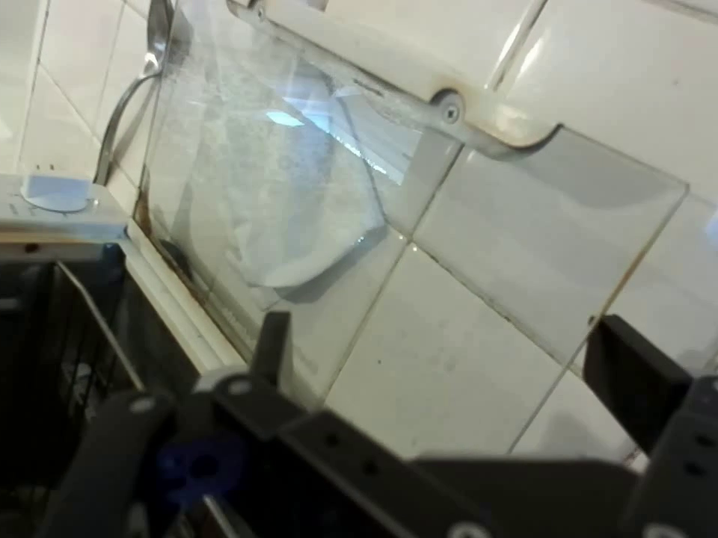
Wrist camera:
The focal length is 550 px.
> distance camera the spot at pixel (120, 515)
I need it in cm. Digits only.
8.0
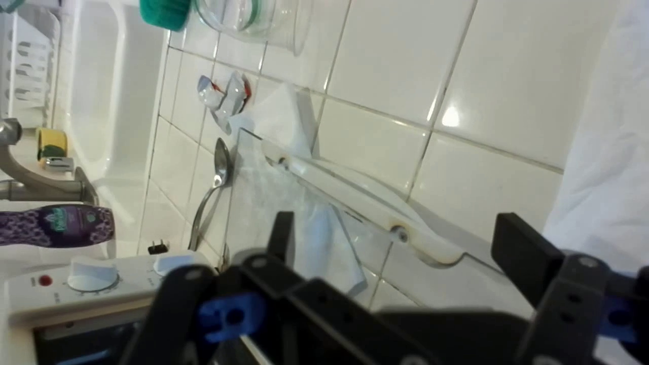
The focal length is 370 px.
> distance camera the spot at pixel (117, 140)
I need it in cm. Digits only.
95.9
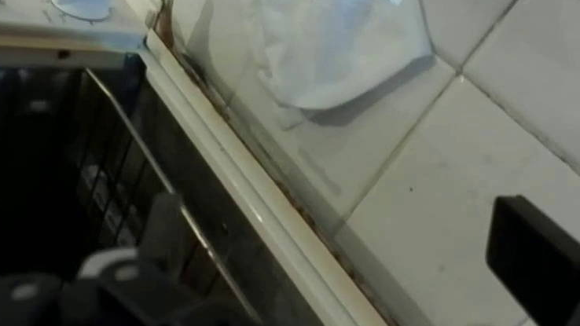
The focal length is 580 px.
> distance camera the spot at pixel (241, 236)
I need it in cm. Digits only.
33.2
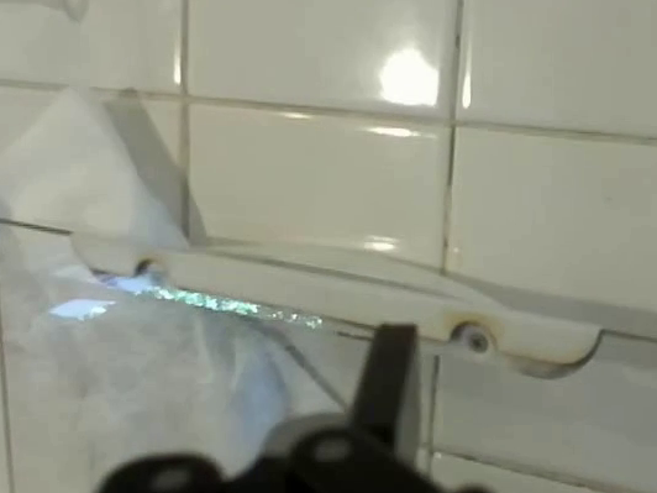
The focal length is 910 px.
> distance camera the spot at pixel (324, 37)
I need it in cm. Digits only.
32.0
